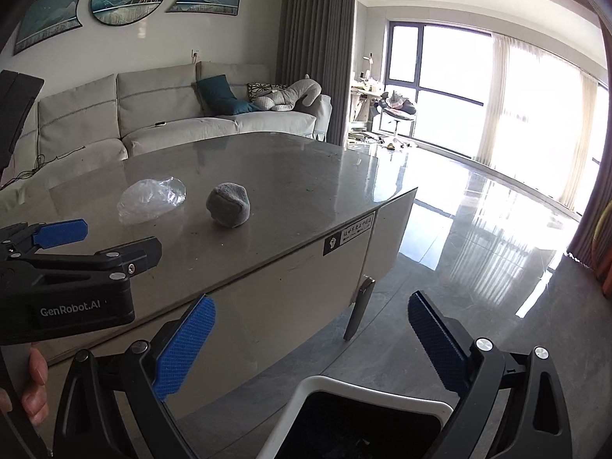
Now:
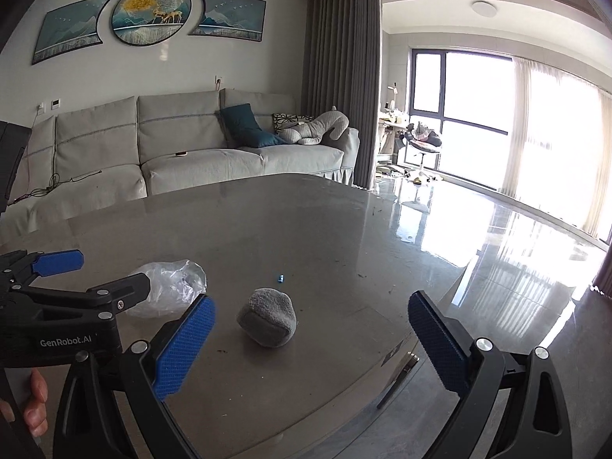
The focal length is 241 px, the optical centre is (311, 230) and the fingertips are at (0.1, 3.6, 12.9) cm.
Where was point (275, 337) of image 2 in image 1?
[232, 213]
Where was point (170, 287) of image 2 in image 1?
[158, 192]
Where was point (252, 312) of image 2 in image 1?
[216, 194]
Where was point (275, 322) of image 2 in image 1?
[232, 200]
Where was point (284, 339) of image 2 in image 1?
[239, 216]
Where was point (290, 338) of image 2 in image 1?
[245, 218]
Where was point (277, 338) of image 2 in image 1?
[234, 214]
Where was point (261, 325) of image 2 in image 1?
[221, 202]
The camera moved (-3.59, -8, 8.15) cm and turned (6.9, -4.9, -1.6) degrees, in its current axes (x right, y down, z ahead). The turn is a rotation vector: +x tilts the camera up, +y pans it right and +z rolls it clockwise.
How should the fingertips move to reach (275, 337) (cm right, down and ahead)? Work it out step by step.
In image 1: (232, 213)
Lens distortion: too large to triangulate
Estimated depth ≈ 18.9 cm
Right of the camera ≈ -3.1 cm
Down from the camera ≈ 9.1 cm
From the fingertips = (right, down, depth) − fingertips = (-3.1, 9.1, 18.9) − (0.1, 3.6, 12.9) = (-3.2, 5.5, 6.0) cm
Between the fingers? no
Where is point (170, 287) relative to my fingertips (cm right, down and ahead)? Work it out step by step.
In image 1: (158, 192)
Lens distortion: too large to triangulate
Estimated depth ≈ 20.5 cm
Right of the camera ≈ -14.1 cm
Down from the camera ≈ 5.7 cm
From the fingertips = (right, down, depth) − fingertips = (-14.1, 5.7, 20.5) − (0.1, 3.6, 12.9) = (-14.2, 2.1, 7.6) cm
Between the fingers? no
